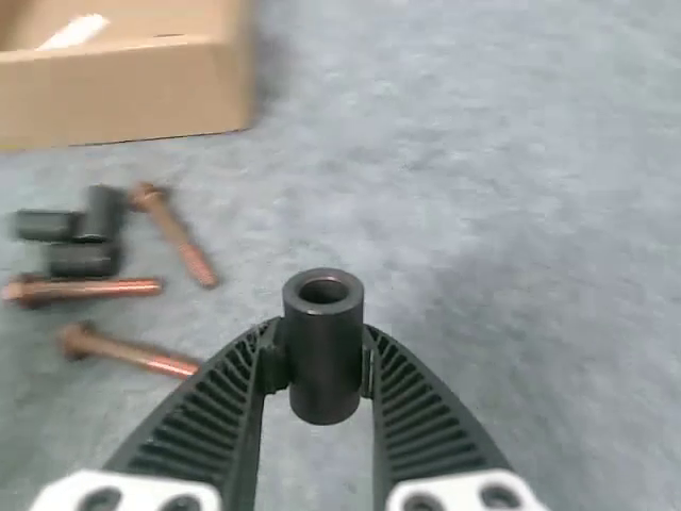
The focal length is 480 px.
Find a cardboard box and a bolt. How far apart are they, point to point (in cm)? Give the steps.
Cardboard box: at (145, 68), depth ~ 25.4 cm
Bolt: at (145, 196), depth ~ 26.9 cm
Gap across the image ~ 6.6 cm
Depth gap = 26.9 - 25.4 = 1.5 cm
Total distance = sqrt(gap across the image**2 + depth gap**2) = sqrt(6.6**2 + 1.5**2) = 6.8 cm
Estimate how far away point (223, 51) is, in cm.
25.1
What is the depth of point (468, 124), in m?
0.298
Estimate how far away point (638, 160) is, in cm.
27.9
